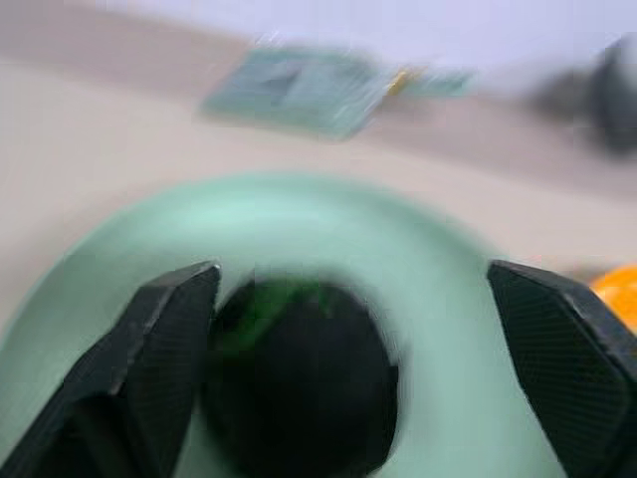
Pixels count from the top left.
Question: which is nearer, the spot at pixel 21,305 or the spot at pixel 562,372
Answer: spot at pixel 562,372

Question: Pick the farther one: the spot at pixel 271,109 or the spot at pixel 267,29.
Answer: spot at pixel 267,29

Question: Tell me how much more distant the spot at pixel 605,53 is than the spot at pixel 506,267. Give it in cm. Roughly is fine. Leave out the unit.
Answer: 30

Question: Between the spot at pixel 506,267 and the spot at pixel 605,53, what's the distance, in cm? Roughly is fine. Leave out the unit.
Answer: 44

